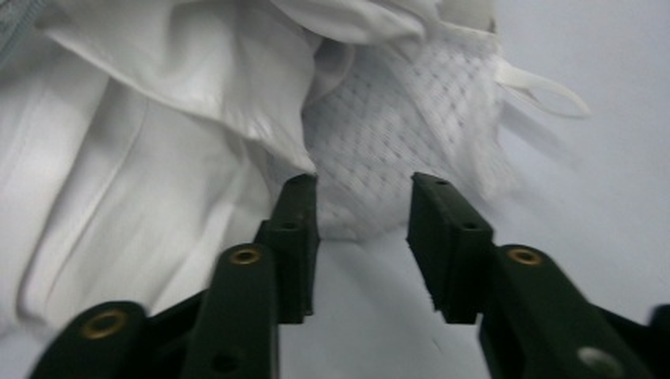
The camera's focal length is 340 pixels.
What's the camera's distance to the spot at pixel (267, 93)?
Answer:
about 10.8 cm
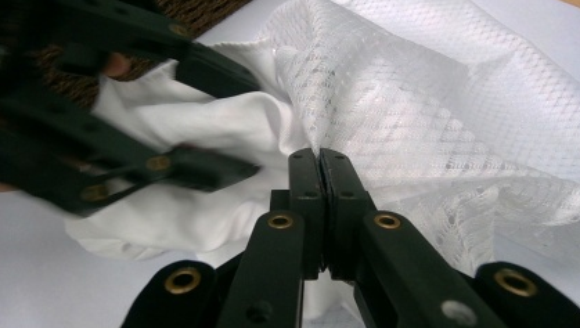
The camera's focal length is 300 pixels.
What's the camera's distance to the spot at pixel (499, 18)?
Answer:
about 26.1 cm
